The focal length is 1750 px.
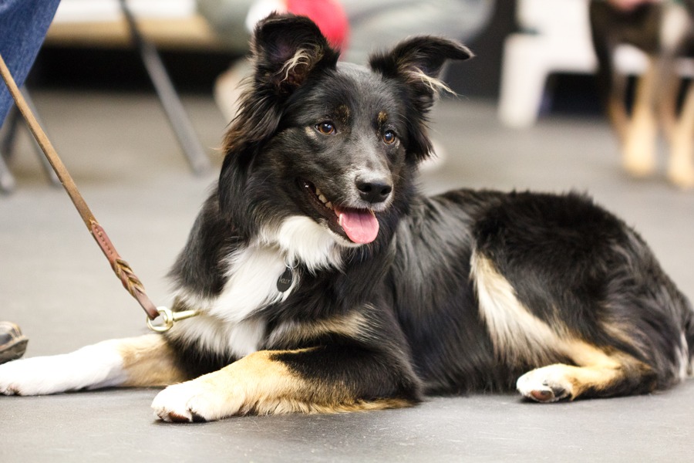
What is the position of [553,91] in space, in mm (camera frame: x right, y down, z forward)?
(2856, -1938, 24172)

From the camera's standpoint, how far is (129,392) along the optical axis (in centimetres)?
537

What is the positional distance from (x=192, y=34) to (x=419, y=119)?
15.1 metres

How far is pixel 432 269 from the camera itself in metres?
5.98

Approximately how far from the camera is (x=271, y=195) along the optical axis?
5.45m

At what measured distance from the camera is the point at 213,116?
1994cm

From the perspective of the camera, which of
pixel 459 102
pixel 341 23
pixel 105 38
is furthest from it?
pixel 459 102

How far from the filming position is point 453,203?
6422mm

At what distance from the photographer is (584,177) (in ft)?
48.5

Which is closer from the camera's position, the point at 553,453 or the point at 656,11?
the point at 553,453

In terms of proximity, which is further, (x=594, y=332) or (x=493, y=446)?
(x=594, y=332)

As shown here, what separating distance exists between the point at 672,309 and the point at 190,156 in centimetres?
757

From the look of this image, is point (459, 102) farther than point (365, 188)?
Yes

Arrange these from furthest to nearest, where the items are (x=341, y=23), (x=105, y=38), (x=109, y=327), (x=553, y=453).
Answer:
(x=105, y=38) > (x=341, y=23) > (x=109, y=327) > (x=553, y=453)

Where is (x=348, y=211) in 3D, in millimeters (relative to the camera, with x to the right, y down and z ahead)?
(4, -62, 5309)

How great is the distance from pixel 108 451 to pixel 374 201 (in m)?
1.31

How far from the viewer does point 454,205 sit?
6.39 m

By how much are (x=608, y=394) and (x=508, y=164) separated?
31.7ft

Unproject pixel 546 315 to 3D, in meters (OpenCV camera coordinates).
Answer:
(0.69, 0.29, 6.08)

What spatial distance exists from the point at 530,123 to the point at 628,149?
5.87 m

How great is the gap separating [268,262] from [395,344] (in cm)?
47

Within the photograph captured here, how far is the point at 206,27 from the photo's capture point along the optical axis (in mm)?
19812

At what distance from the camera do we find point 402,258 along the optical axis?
5867 mm
